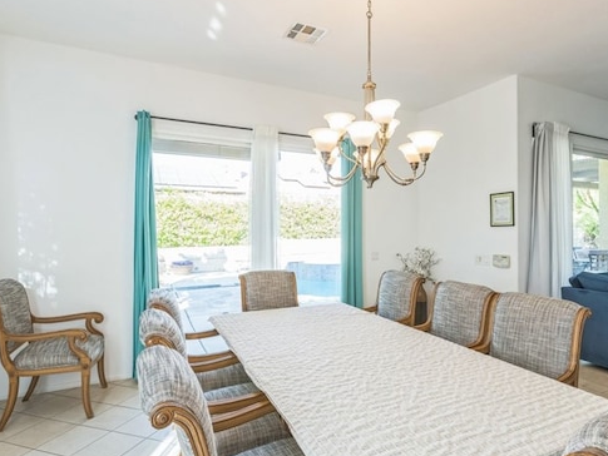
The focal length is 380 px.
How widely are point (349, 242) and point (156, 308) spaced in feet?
8.51

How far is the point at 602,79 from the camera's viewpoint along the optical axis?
363 centimetres

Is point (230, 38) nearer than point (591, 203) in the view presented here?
Yes

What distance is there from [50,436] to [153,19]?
2.94 meters

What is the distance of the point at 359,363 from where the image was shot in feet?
5.84

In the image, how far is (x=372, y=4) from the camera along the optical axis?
251cm

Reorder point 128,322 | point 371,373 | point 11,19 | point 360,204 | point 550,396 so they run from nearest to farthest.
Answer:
point 550,396 < point 371,373 < point 11,19 < point 128,322 < point 360,204

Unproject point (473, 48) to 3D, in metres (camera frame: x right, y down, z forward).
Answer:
(1.42, -1.51, 3.06)

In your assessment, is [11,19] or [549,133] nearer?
[11,19]

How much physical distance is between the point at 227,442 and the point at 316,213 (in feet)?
9.53

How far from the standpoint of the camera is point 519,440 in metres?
1.10

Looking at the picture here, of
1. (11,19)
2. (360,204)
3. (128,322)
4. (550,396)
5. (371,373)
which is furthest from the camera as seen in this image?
(360,204)

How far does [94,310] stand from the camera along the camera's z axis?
3.44 meters

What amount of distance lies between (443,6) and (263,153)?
210 cm

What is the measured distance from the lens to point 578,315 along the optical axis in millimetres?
1748

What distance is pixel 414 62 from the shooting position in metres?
3.36

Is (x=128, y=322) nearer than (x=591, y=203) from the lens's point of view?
Yes

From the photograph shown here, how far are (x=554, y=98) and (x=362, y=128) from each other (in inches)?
126

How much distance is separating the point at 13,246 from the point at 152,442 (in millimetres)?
1953

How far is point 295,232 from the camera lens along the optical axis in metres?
4.20

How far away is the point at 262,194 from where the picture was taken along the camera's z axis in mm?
3902

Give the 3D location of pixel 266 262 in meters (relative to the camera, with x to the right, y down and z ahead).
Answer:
(-0.37, 0.35, 3.90)

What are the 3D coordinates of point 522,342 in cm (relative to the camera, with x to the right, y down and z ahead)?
(117, 61, 193)
